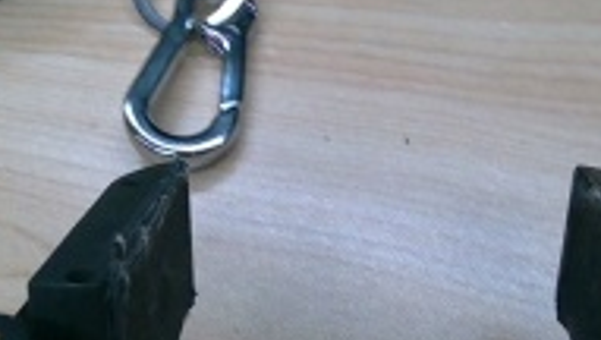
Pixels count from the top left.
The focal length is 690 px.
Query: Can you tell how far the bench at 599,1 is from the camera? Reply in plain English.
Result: It's about 15.5 centimeters away.
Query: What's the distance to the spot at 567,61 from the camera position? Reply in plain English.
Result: 14.7 centimeters.
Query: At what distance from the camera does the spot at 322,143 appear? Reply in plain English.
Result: Close to 14.2 centimeters.
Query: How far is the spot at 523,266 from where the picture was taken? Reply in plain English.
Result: Around 12.5 centimeters.
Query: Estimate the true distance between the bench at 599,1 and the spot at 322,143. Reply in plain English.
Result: Around 7.3 centimeters.
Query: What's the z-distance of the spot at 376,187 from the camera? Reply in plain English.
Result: The camera is 13.6 centimeters from the spot at 376,187.
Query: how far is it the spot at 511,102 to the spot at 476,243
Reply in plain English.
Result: 3.4 centimeters or so.
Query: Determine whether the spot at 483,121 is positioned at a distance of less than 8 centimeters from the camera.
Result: No.
